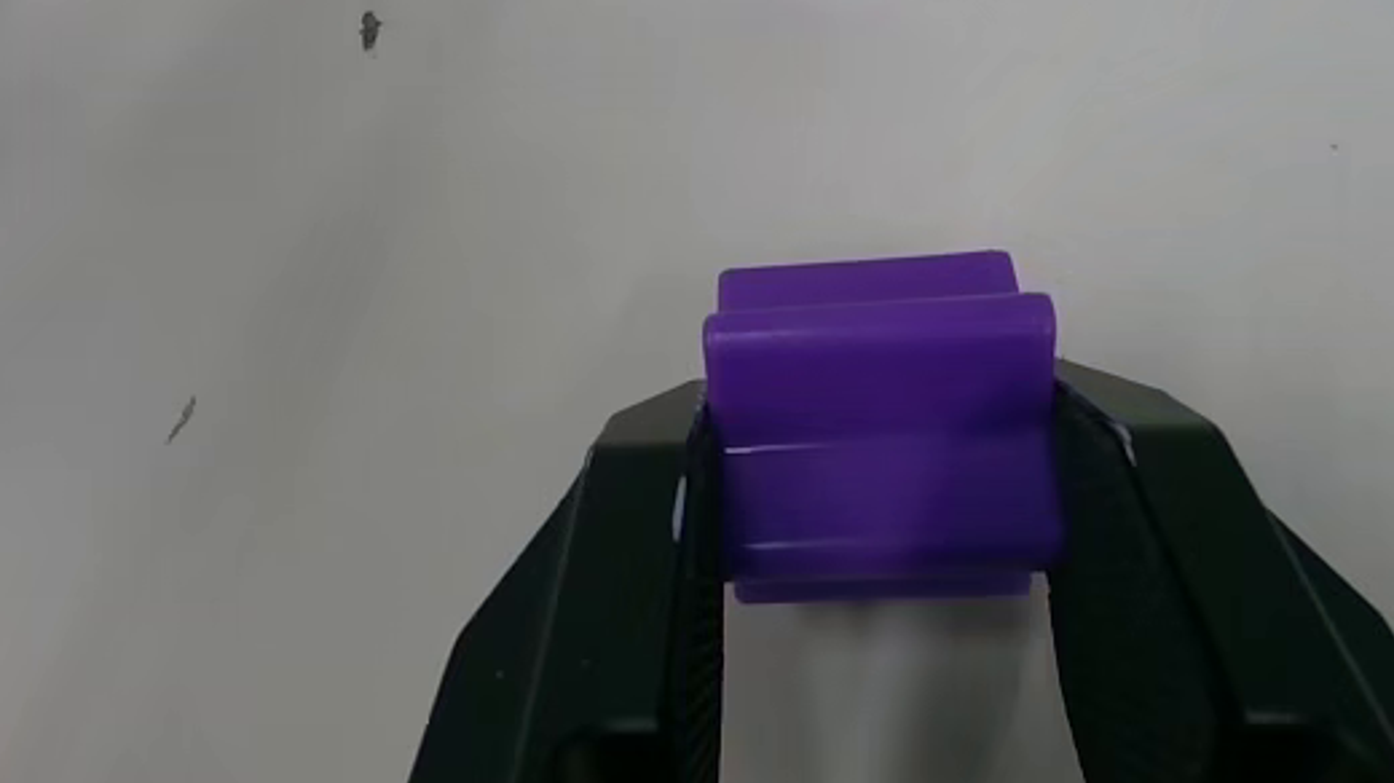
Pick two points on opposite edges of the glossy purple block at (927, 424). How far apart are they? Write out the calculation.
Physical size ≈ 2.7 cm
Endpoints: (719, 431), (1048, 421)
Size in pixels = √((1048 - 719)² + (431 - 421)²) = 329 px
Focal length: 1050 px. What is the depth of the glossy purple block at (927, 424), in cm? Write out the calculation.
Depth = focal length × physical size / size in pixels = 1050 × 2.7 / 329 = 8.6 cm
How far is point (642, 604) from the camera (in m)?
0.065
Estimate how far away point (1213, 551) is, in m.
0.065
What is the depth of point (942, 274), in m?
0.099
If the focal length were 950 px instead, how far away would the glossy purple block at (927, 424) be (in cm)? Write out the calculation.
Depth = focal length × physical size / size in pixels = 950 × 2.7 / 329 = 7.8 cm
